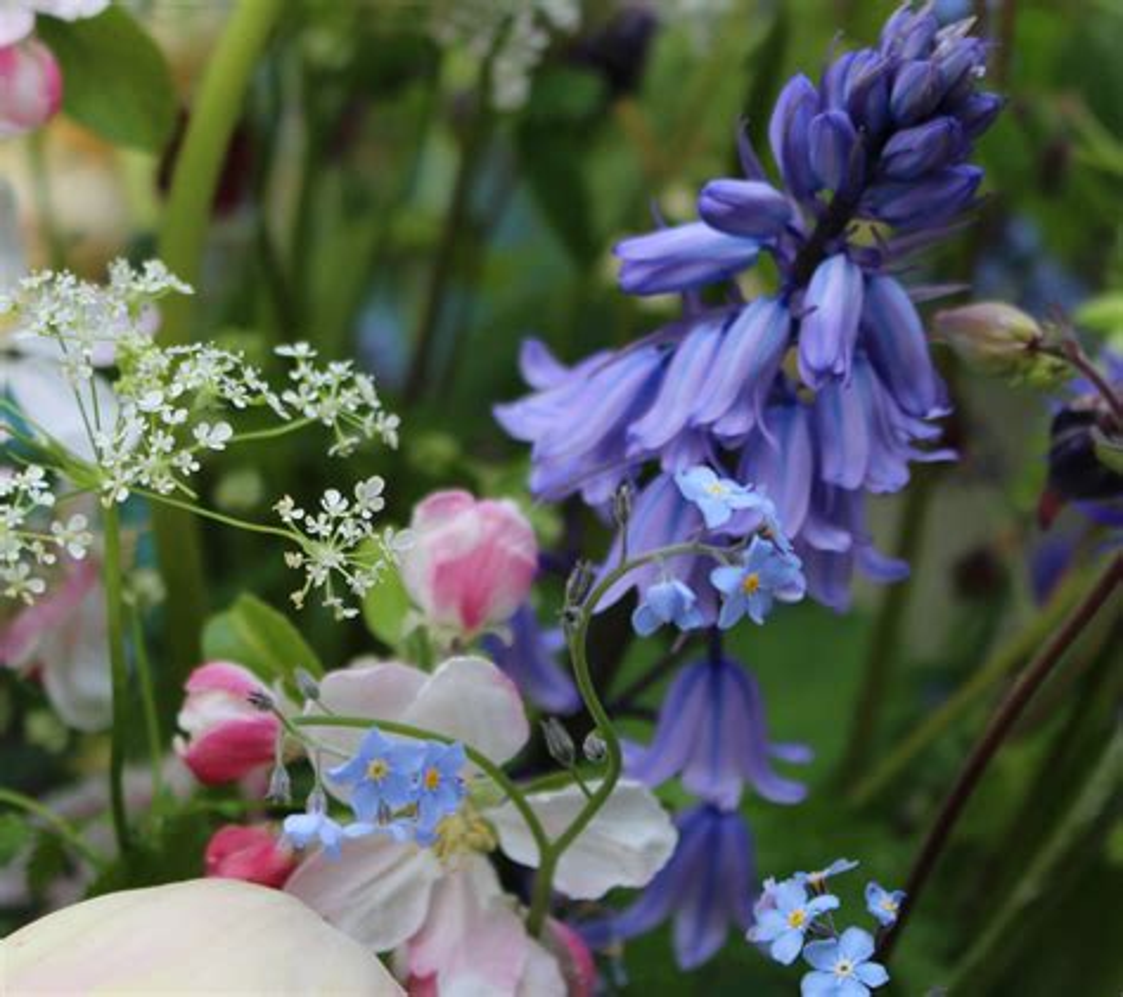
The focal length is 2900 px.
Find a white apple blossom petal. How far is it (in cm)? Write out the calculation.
Position in the image: (600, 841)
Edge pixels: (498, 834), (674, 841)
Apparent span = √((674 − 498)² + (841 − 834)²) = 176 px
Actual span ≈ 2.0 cm
Depth = focal length × actual span ÷ apparent span = 2900 × 2.0 ÷ 176 = 33.0 cm
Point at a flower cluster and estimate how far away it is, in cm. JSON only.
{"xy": [818, 936], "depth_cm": 32.2}
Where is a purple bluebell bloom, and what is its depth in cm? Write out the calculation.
Position in the image: (716, 740)
Edge pixels: (659, 711), (806, 792)
Apparent span = √((806 − 659)² + (792 − 711)²) = 168 px
Actual span ≈ 2.1 cm
Depth = focal length × actual span ÷ apparent span = 2900 × 2.1 ÷ 168 = 36.2 cm
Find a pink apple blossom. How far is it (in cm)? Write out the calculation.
Position in the image: (470, 560)
Edge pixels: (467, 493), (472, 633)
Apparent span = √((472 − 467)² + (633 − 493)²) = 140 px
Actual span ≈ 1.6 cm
Depth = focal length × actual span ÷ apparent span = 2900 × 1.6 ÷ 140 = 33.1 cm
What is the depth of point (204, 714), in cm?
32.6
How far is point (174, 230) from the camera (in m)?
0.389
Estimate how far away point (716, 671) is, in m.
0.358
